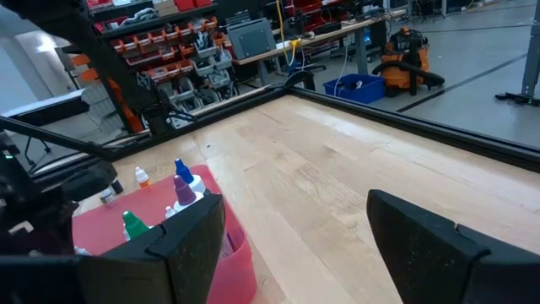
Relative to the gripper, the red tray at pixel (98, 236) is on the left.
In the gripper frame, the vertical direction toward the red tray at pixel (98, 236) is down.
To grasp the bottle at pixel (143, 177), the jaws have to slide left.
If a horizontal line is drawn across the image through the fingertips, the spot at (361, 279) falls below it.
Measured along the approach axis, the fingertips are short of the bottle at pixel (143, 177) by 0.316 metres.
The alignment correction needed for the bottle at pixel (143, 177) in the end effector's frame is 0.226 metres left and 0.145 metres down.
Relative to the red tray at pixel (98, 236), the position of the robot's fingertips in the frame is higher.
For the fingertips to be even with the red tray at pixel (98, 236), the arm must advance 0.177 metres.
